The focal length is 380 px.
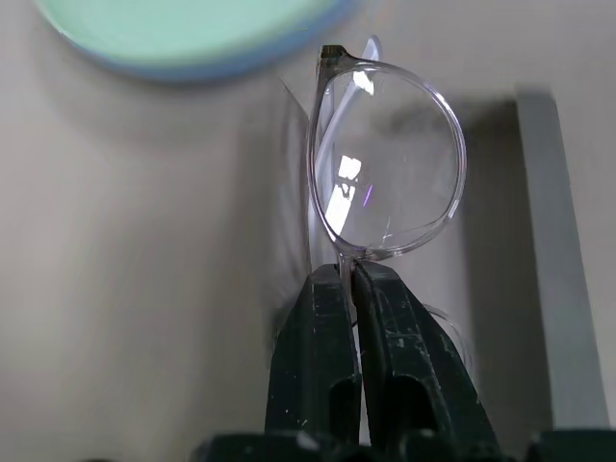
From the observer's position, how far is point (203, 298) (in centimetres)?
16.1

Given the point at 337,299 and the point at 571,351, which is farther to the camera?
the point at 571,351

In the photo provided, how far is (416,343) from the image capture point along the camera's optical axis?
0.066m

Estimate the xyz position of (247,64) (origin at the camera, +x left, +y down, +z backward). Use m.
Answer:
(0.029, -0.080, -0.180)

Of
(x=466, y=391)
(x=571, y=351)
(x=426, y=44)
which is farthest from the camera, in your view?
(x=426, y=44)

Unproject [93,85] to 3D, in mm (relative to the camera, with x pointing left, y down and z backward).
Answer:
(114, -79, -200)

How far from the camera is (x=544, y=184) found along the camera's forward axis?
13.4 cm

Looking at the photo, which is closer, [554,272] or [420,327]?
[420,327]

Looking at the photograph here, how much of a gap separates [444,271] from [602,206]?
0.205 ft

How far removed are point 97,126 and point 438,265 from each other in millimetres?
178

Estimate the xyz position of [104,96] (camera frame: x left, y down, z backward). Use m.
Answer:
(0.107, -0.072, -0.197)

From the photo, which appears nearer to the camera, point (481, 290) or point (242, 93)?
point (481, 290)

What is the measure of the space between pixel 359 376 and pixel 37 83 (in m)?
0.240

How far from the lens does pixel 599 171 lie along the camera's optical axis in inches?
5.51

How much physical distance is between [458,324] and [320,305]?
8.3 cm

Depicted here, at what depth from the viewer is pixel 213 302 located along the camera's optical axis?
0.522 ft

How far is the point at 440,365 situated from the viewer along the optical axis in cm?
6.3

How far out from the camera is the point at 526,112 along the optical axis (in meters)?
0.144

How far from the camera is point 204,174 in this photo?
0.176 metres

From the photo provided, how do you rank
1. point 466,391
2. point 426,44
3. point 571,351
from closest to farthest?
1. point 466,391
2. point 571,351
3. point 426,44

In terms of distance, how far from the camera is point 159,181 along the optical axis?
18.0 centimetres

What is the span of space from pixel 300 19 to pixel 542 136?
11.5 centimetres
